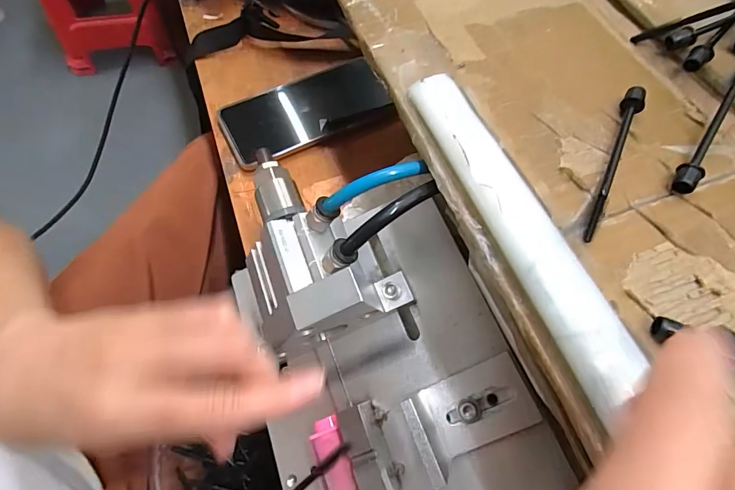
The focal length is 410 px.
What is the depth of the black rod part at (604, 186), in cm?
20.3
